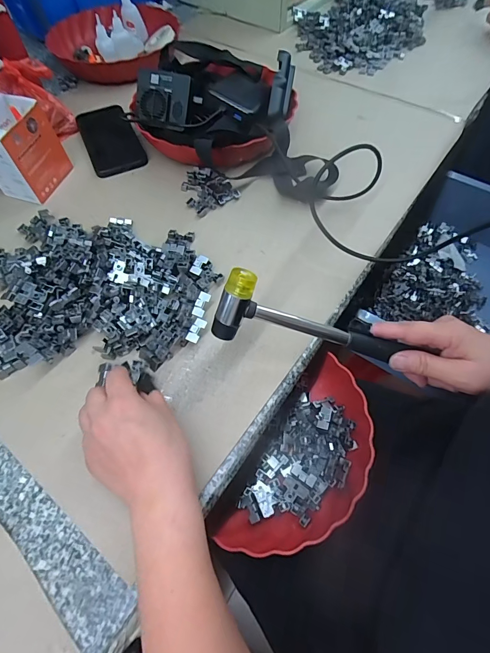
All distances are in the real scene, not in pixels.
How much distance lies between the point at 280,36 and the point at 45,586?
95.9 centimetres

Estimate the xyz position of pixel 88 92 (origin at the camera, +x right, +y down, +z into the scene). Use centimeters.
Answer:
(-29.6, -44.2, 64.5)

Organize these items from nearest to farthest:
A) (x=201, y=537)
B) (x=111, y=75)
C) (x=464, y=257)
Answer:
(x=201, y=537) → (x=111, y=75) → (x=464, y=257)

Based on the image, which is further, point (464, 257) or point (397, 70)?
point (464, 257)

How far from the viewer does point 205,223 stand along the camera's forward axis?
46.0cm

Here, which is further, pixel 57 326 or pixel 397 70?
pixel 397 70

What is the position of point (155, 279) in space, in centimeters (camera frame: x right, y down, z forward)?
(-10.1, -5.4, 39.9)

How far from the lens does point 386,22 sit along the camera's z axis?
68.8cm

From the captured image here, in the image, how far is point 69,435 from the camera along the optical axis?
33.1 cm

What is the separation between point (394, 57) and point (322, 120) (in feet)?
0.805

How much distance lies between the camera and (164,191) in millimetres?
501

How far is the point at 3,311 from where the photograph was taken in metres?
0.383

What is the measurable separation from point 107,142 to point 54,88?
0.693ft

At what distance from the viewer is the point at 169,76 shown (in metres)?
0.484

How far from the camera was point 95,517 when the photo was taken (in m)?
0.302

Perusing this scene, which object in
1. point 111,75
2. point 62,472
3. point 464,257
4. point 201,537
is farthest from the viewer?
point 464,257

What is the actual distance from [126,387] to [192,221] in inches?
10.09

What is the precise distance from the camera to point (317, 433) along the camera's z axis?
1.405 ft

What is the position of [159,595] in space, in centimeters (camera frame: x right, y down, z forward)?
(-5.4, 16.9, 23.2)

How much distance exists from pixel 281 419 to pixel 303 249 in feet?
0.698

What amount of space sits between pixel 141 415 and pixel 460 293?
25.25 inches

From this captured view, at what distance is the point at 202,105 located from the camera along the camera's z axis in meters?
0.507

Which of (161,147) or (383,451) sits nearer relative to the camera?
(383,451)
